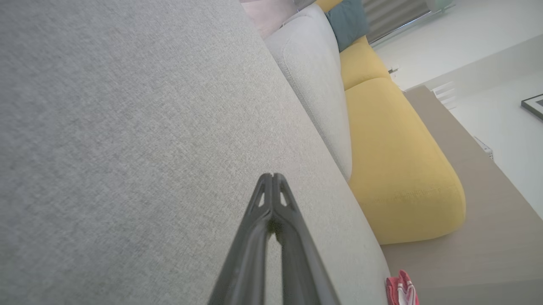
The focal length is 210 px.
The picture puts point (x=43, y=257) at a depth of nine centimetres.
Comparing point (x=382, y=76) and point (x=79, y=116), the smaller distance from the camera belongs to point (x=79, y=116).
Subtracting the depth of point (x=108, y=36) from that of point (x=422, y=95) gives one hundred forty centimetres.
In the comparison between point (x=433, y=19) and point (x=275, y=188), the closer to the camera is point (x=275, y=188).
The vector from point (x=43, y=257) to point (x=382, y=76) has a length of one hundred eighty-one centimetres.
The distance separating point (x=433, y=19) and point (x=79, y=116) is roughly three hundred sixty-eight centimetres.
